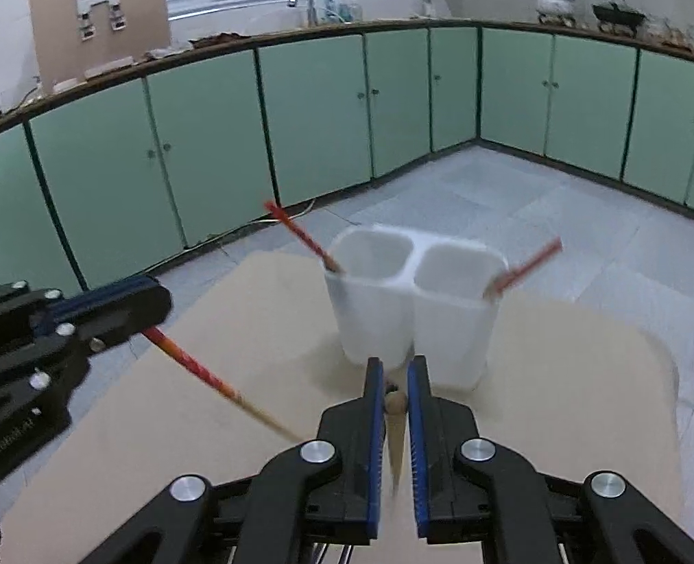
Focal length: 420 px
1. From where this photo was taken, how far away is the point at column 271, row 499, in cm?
approx. 6.8 centimetres
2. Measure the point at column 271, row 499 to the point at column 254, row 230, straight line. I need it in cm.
approx. 172.8 centimetres
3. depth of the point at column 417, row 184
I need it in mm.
approx. 1981 millimetres
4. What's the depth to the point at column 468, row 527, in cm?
approx. 6.6 centimetres
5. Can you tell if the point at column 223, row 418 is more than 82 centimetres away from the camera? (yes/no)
no
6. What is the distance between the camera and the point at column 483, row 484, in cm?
approx. 7.2 centimetres
